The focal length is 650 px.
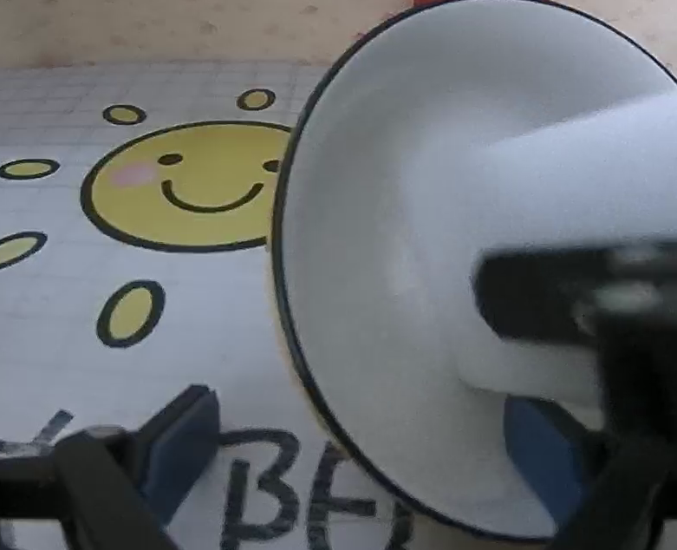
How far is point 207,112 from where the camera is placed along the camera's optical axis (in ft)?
1.275

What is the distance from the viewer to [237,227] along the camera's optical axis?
285 mm

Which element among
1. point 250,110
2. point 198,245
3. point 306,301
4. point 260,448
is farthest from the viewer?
point 250,110

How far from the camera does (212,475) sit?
0.180 m

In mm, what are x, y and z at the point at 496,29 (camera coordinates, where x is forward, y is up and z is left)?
(148, 60, -39)

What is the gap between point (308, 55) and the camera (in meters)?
0.467

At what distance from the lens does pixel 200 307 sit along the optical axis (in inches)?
9.51

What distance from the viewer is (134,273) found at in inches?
10.08

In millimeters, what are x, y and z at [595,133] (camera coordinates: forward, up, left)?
(125, 29, -53)

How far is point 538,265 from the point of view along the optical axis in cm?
12.8

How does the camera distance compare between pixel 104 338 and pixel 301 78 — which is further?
pixel 301 78

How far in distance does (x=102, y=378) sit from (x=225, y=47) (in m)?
0.327

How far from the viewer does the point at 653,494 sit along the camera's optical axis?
0.268 feet

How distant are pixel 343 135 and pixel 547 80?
0.057 meters

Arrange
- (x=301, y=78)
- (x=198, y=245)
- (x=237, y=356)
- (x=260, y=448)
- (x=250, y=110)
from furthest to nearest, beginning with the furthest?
(x=301, y=78), (x=250, y=110), (x=198, y=245), (x=237, y=356), (x=260, y=448)

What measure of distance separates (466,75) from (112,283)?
16.7 centimetres

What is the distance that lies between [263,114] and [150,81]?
0.103 m

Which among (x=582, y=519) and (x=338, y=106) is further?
(x=338, y=106)

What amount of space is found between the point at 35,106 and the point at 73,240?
18.2 centimetres

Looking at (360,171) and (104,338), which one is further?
(104,338)

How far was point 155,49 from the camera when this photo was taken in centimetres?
46.3

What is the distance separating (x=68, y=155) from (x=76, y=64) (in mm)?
168

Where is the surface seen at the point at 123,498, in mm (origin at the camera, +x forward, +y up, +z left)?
(88, -33, 32)
